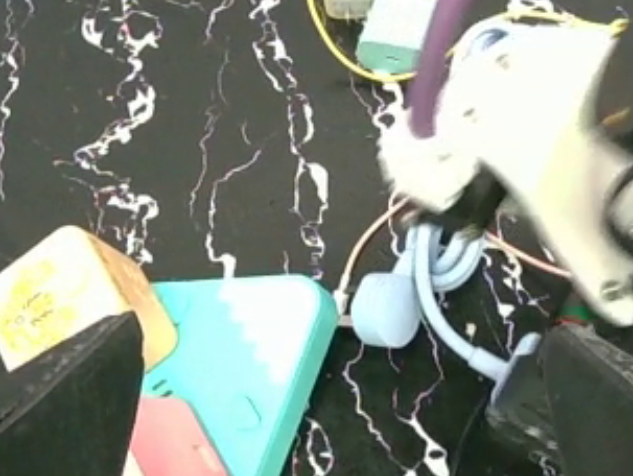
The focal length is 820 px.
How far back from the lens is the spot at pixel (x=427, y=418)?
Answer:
39.6 cm
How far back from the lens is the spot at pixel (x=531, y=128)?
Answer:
19.8 cm
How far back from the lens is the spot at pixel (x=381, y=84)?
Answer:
49.0 cm
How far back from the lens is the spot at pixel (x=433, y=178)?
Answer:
21.7 cm
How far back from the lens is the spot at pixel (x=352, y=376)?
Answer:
41.0 cm
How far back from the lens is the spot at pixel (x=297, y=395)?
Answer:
37.4 cm
